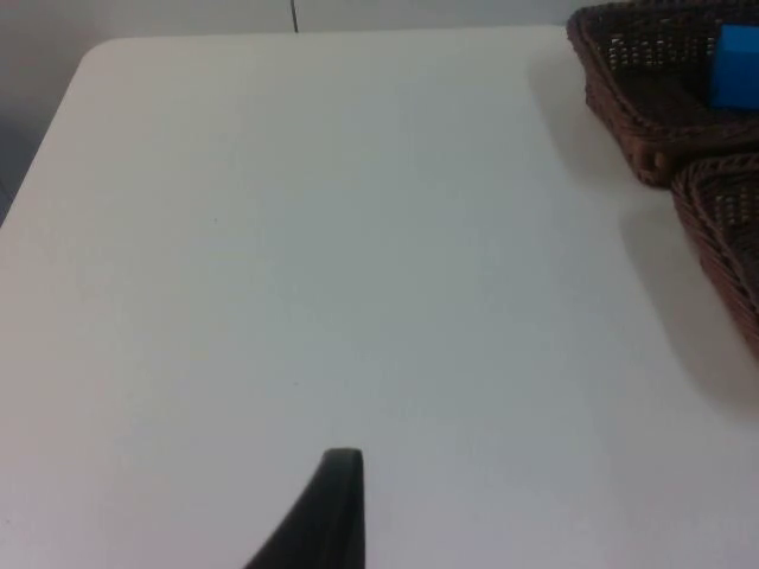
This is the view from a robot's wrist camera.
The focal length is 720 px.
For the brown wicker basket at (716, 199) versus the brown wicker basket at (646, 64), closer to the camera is the brown wicker basket at (716, 199).
